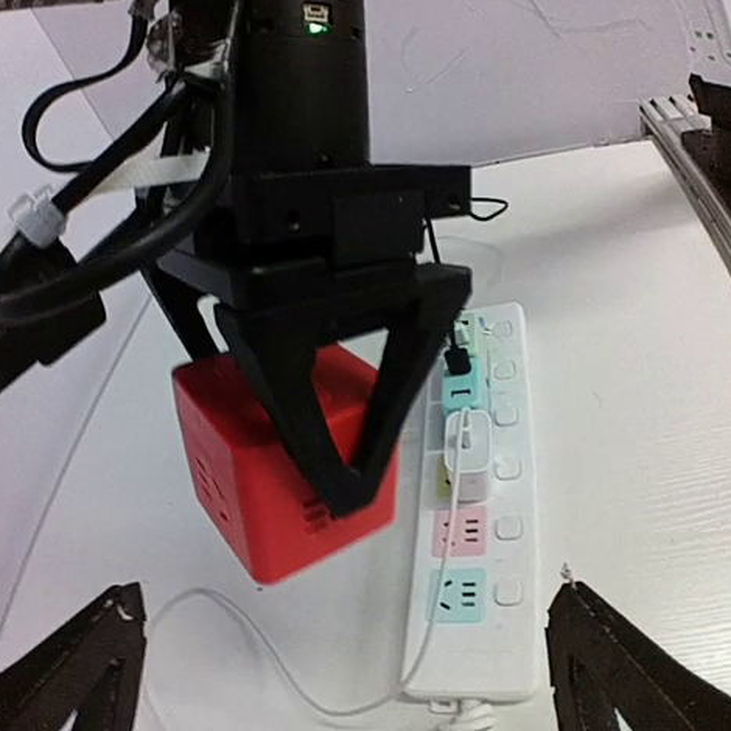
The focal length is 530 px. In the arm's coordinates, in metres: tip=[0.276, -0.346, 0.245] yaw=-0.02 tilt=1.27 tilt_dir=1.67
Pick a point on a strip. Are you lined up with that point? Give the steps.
Strip: at (479, 605)
Where the gripper would land if it went straight down: (502, 718)
Gap right in the image ≈ -0.002 m
Gap up in the image ≈ 0.066 m
Image right, in the arm's axes = (cos(yaw), sin(yaw)) = (cos(-0.02), sin(-0.02)) = (1.000, -0.020)
Image up, in the arm's axes = (-sin(yaw), cos(yaw)) = (0.020, 1.000)
Move = gap right * image right + gap up * image up = -0.002 * (1.000, -0.020) + 0.066 * (0.020, 1.000) = (-0.001, 0.066) m
Target = tip + move = (0.276, -0.346) + (-0.001, 0.066) = (0.275, -0.280) m
Distance to move = sqrt((-0.001)^2 + 0.066^2) = 0.066 m
Lined up (within 0.02 m)? 0.066 >= 0.02, so no
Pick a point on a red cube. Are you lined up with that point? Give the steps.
Red cube: at (274, 475)
Where the gripper would land if it went straight down: (502, 718)
Gap right in the image ≈ -0.028 m
Gap up in the image ≈ 0.050 m
Image right, in the arm's axes = (cos(yaw), sin(yaw)) = (cos(-0.02), sin(-0.02)) = (1.000, -0.020)
Image up, in the arm's axes = (-sin(yaw), cos(yaw)) = (0.020, 1.000)
Move = gap right * image right + gap up * image up = -0.028 * (1.000, -0.020) + 0.050 * (0.020, 1.000) = (-0.027, 0.051) m
Target = tip + move = (0.276, -0.346) + (-0.027, 0.051) = (0.249, -0.295) m
Distance to move = sqrt((-0.027)^2 + 0.051^2) = 0.058 m
Lined up (within 0.02 m)? 0.058 >= 0.02, so no
